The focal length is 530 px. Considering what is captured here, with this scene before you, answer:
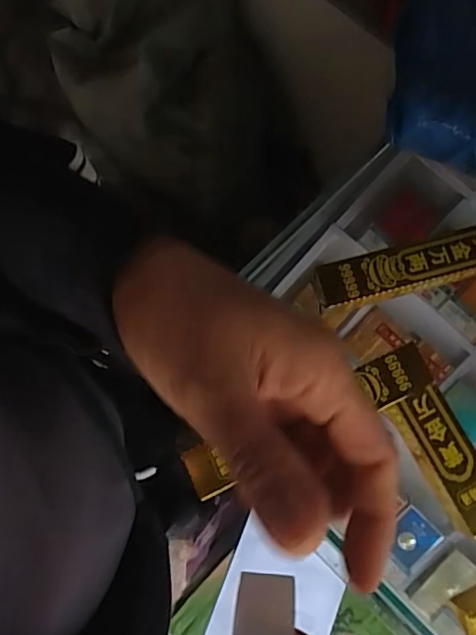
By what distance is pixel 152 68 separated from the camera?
1.079 metres

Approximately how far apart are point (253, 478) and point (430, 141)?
1.566 ft

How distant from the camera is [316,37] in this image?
102.0 centimetres

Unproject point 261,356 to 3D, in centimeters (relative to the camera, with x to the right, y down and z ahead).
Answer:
(0.9, 1.2, 18.2)

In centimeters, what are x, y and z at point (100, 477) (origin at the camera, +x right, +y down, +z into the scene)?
(-10.7, 12.5, 43.6)

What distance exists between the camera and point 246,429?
0.167m

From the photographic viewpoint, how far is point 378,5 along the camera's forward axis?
84.1 centimetres

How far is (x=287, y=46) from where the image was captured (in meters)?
1.106

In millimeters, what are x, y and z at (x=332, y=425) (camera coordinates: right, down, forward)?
(34, 37, 188)

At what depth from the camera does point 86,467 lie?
16.54 inches

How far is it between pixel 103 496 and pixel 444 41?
57.5 cm

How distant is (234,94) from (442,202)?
2.599 feet

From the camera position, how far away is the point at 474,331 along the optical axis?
2.061 ft

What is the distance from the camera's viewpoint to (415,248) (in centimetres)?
50.9

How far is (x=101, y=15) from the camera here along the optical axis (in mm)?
1063
